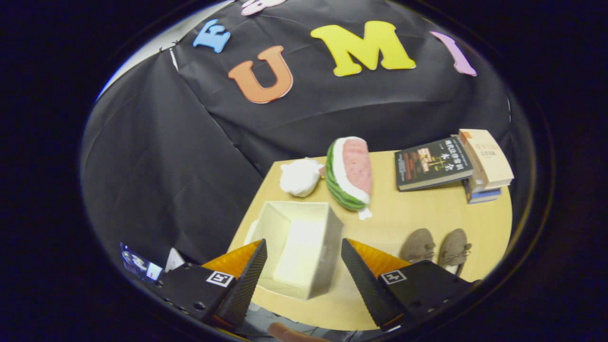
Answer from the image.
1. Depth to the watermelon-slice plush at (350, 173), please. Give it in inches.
Its depth is about 16.6 in.
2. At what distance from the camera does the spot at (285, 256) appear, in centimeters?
42.1 cm, roughly.
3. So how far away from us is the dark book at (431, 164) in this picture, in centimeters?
The dark book at (431, 164) sits about 36.6 cm away.
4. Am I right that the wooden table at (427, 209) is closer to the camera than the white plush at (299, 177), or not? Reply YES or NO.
YES.
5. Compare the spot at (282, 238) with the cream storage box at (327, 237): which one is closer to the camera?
the cream storage box at (327, 237)
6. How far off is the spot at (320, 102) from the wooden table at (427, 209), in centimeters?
roughly 63.7 cm
